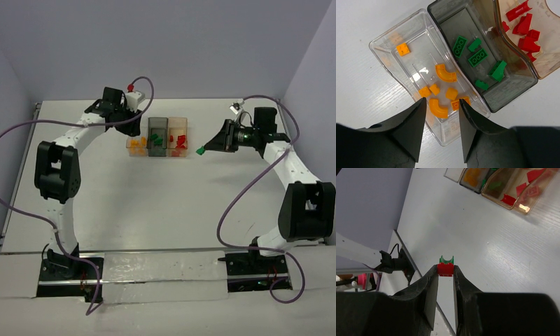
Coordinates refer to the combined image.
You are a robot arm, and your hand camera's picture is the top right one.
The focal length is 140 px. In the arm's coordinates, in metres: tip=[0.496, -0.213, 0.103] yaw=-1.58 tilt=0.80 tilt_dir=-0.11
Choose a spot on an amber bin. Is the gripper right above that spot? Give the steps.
Amber bin: at (548, 66)
Going straight down, the gripper lands at: (439, 92)
Error right in the image: about 0.158 m
Error up in the image: about 0.041 m
Image right, in the arm's axes = (cos(yaw), sin(yaw)) = (cos(-1.58), sin(-1.58)) = (-0.009, -1.000)
Image up, in the arm's axes = (-sin(yaw), cos(yaw)) = (1.000, -0.009)
Move = error right * image right + error up * image up = 0.158 * (-0.009, -1.000) + 0.041 * (1.000, -0.009) = (0.040, -0.158) m
New position = tip + move = (0.496, -0.213) + (0.040, -0.158) = (0.536, -0.371) m
Distance to move = sqrt(0.040^2 + (-0.158)^2) = 0.163 m
Lined up (within 0.02 m)? 0.163 >= 0.02, so no
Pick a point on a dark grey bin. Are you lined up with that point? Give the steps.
Dark grey bin: at (512, 98)
Going straight down, the gripper lands at: (439, 92)
Error right in the image: about 0.098 m
Error up in the image: about -0.003 m
Image right, in the arm's axes = (cos(yaw), sin(yaw)) = (cos(-1.58), sin(-1.58)) = (-0.009, -1.000)
Image up, in the arm's axes = (-sin(yaw), cos(yaw)) = (1.000, -0.009)
Move = error right * image right + error up * image up = 0.098 * (-0.009, -1.000) + (-0.003) * (1.000, -0.009) = (-0.004, -0.098) m
New position = tip + move = (0.496, -0.213) + (-0.004, -0.098) = (0.492, -0.311) m
Distance to move = sqrt((-0.004)^2 + (-0.098)^2) = 0.098 m
Lined up (within 0.02 m)? 0.098 >= 0.02, so no
